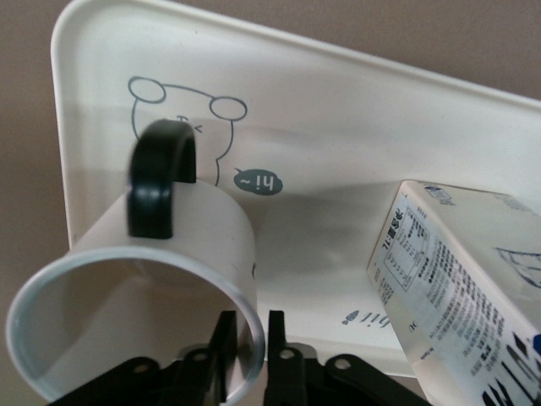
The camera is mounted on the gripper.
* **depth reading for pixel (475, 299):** 5.1 inches.
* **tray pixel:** (355, 128)
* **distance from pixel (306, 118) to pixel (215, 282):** 3.8 inches.
